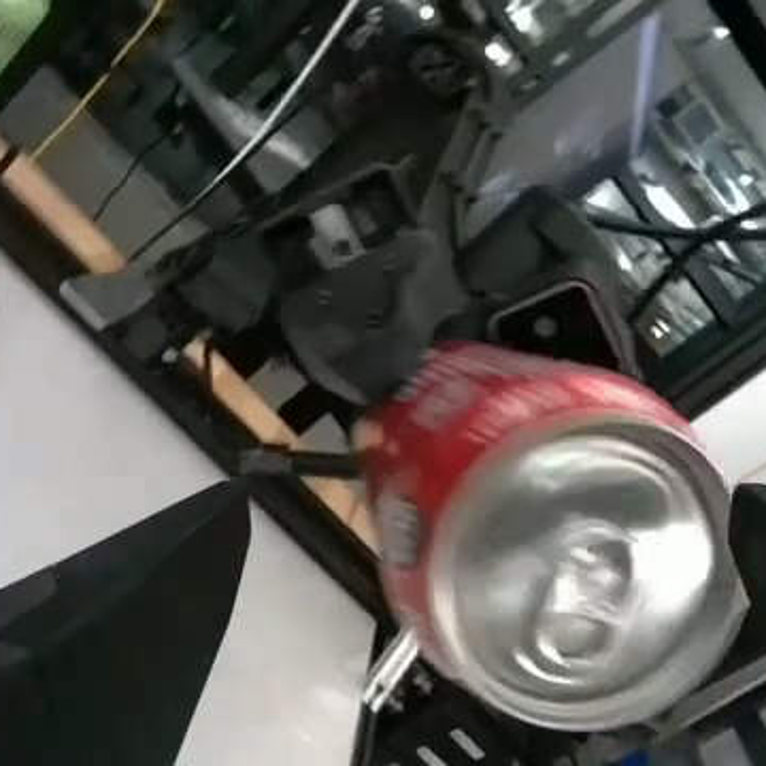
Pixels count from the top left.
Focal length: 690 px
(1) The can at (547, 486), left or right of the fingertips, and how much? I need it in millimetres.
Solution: right by 11
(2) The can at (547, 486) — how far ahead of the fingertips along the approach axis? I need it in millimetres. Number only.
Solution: 7
